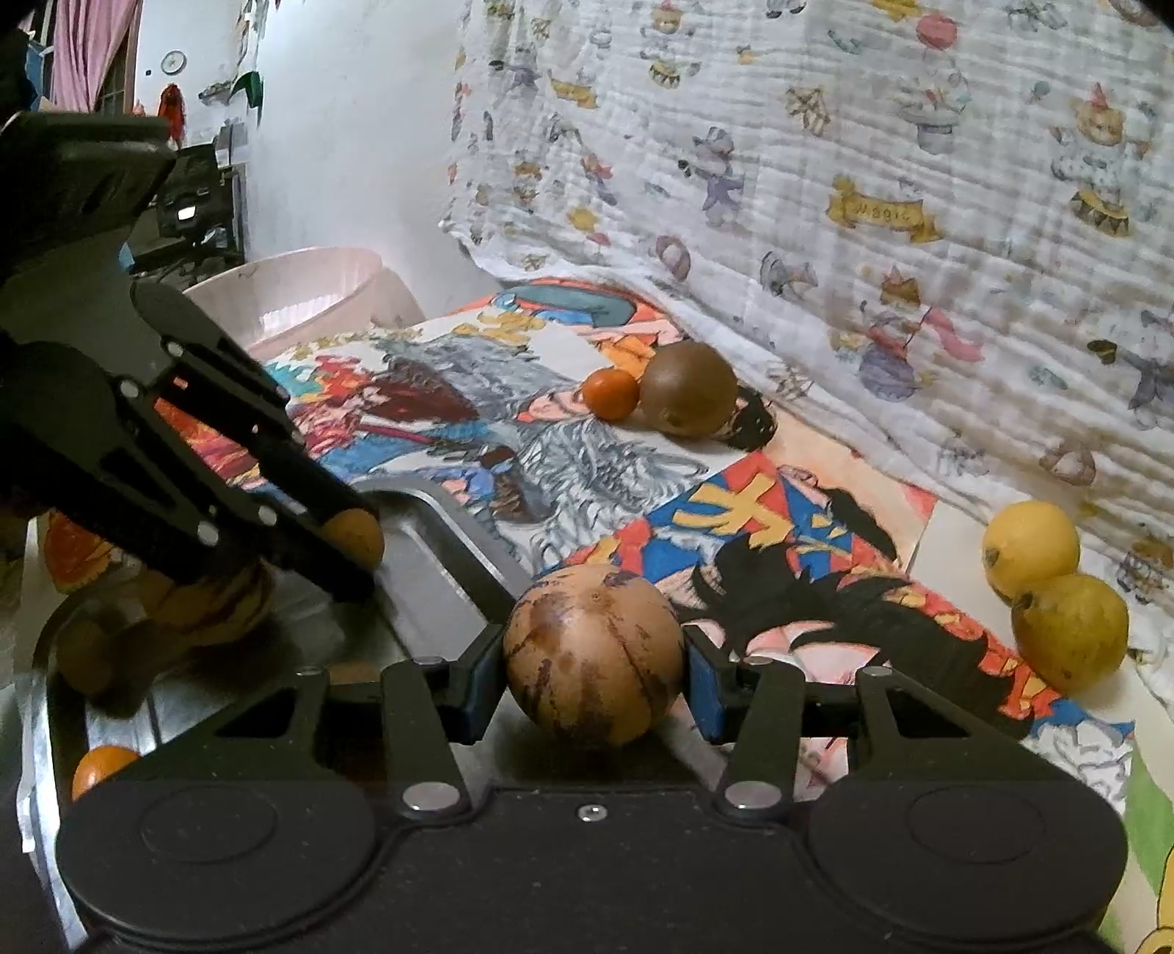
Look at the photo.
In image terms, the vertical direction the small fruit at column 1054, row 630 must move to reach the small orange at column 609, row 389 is up.
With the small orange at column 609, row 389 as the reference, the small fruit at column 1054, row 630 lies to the right in the picture.
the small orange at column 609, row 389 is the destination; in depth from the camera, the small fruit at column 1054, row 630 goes farther
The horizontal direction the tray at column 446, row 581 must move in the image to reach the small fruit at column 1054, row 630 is right.
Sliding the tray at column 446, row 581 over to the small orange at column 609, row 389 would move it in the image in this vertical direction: up.
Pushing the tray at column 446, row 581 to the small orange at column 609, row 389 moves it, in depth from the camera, farther
